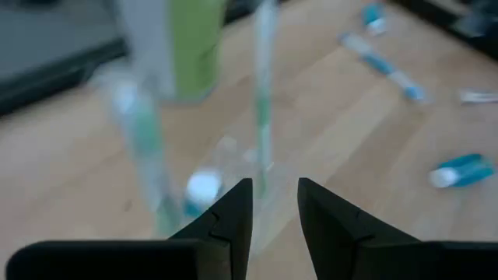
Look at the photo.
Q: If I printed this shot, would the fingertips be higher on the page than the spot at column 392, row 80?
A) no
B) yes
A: A) no
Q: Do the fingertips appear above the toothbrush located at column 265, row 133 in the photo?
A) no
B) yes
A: A) no
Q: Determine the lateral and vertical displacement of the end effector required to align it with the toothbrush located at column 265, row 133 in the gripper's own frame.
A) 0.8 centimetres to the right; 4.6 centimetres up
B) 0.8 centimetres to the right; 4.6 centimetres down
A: B) 0.8 centimetres to the right; 4.6 centimetres down
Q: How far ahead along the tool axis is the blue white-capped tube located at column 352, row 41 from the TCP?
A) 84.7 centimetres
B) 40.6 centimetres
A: B) 40.6 centimetres
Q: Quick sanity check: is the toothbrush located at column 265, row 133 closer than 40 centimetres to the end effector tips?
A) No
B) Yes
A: B) Yes
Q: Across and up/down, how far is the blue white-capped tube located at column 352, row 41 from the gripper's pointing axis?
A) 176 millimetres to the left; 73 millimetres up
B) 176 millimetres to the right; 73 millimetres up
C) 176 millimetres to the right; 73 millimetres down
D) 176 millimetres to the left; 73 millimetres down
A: B) 176 millimetres to the right; 73 millimetres up
